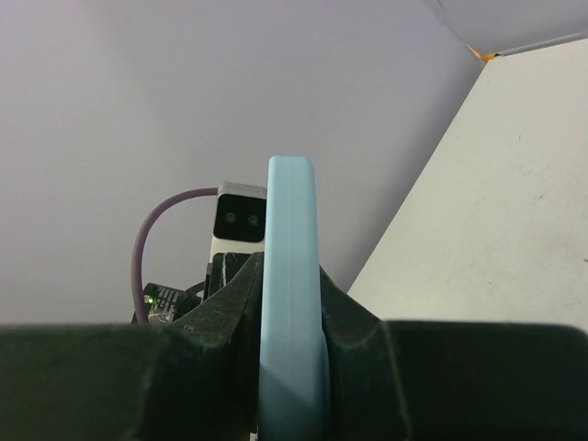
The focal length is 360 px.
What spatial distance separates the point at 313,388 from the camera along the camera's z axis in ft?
0.232

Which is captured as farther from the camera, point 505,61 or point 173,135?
point 505,61

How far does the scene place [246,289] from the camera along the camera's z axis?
0.340 feet

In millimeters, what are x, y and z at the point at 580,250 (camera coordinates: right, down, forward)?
(355, 38, 440)

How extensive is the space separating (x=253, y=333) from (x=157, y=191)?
653mm

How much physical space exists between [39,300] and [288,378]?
2.542 ft

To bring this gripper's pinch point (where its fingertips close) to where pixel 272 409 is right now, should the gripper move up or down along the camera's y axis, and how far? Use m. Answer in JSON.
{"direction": "down", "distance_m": 0.018}

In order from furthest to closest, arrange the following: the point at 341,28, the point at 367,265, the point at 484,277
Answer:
the point at 367,265 → the point at 341,28 → the point at 484,277

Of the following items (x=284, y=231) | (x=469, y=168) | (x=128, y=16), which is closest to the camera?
(x=284, y=231)

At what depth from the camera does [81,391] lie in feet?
0.098

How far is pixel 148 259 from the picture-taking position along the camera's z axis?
0.716 m

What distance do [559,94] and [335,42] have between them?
40.2cm

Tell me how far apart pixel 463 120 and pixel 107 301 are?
0.813m

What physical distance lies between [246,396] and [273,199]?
0.052 metres

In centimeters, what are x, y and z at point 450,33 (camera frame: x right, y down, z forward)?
(35.0, -40.9, 78.9)

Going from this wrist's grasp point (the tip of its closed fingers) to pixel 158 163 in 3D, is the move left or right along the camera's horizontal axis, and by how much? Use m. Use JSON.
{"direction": "left", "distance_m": 0.247}

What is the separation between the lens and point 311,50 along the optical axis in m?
0.711

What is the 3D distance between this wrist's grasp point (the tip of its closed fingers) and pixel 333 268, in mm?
702

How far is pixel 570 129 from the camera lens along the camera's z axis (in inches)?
20.96

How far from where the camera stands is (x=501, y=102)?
0.683 meters

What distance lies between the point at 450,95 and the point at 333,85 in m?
0.290

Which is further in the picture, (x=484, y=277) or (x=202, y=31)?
(x=202, y=31)

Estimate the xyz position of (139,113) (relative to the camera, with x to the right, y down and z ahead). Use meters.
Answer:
(-0.275, -0.190, 0.647)

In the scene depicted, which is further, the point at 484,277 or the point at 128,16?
the point at 128,16

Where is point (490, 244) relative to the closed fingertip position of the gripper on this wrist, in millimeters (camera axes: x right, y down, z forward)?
(309, 21, 405)

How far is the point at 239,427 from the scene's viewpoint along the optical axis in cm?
7.7

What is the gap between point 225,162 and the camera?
28.01 inches
